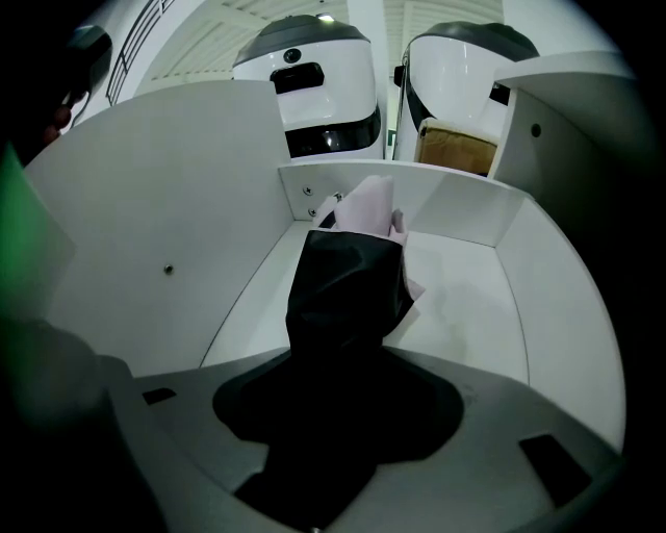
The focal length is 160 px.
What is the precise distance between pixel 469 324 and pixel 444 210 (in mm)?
123

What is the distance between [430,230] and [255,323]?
0.217 meters

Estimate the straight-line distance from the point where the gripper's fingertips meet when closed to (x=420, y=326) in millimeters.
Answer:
74

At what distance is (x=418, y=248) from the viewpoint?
0.543 ft

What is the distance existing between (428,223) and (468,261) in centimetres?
6.5

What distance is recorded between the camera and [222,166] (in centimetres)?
10.3

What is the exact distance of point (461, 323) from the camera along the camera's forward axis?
0.106 m

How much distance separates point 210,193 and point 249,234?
5.7 centimetres

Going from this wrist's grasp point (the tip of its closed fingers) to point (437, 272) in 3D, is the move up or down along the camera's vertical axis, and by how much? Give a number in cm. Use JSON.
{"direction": "up", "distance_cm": 5.0}

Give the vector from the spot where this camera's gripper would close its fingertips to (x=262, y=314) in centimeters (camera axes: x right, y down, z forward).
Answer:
(-5.9, -1.1, 2.7)

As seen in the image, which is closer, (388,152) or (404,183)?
(404,183)

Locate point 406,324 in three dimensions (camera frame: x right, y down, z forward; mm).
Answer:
(55, 43, 112)

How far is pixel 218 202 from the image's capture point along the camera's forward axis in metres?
0.109

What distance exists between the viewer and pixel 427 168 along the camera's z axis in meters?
0.127

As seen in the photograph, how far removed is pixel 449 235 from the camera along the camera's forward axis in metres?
0.170

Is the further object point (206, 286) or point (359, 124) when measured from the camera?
point (359, 124)

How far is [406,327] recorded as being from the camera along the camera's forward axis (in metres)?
0.111

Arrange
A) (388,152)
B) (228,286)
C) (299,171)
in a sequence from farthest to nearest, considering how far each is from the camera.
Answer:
(388,152) > (299,171) > (228,286)

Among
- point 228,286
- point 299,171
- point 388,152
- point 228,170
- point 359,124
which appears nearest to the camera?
point 228,170

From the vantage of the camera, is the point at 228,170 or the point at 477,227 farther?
the point at 477,227

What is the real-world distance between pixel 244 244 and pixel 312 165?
0.116 meters

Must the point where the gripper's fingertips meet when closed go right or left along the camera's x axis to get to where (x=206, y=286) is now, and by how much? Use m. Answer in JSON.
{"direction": "left", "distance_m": 0.102}

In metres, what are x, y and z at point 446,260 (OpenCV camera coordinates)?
(0.121, -0.009, 0.150)

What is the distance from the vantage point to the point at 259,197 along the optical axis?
0.154 meters

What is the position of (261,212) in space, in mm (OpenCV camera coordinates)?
(-82, -63, 161)

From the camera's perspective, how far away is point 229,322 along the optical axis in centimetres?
13.1

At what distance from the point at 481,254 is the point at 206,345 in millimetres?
310
